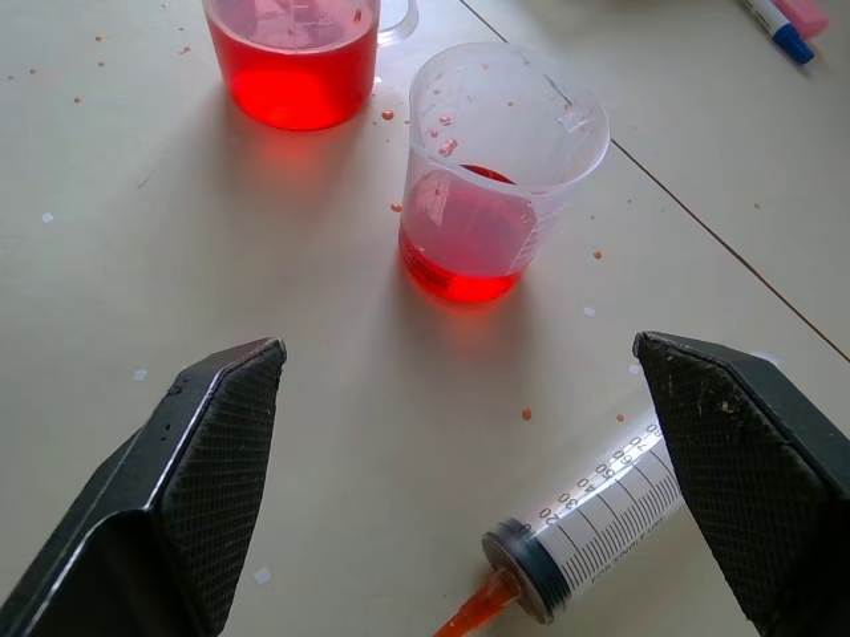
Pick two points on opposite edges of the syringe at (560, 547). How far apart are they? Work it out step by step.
Actual span: about 3.1 cm
Opposite edges: (538, 515), (588, 588)
Span in pixels = sqrt((588 - 538)^2 + (588 - 515)^2) = 88 px
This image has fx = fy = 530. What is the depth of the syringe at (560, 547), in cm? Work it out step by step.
Depth = focal length * actual span / span in pixels = 530 * 3.1 / 88 = 18.7 cm
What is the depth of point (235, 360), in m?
0.082
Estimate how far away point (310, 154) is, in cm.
28.7
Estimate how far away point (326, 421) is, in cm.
22.6
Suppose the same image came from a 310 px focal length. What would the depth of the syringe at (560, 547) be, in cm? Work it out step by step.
Depth = focal length * actual span / span in pixels = 310 * 3.1 / 88 = 10.9 cm
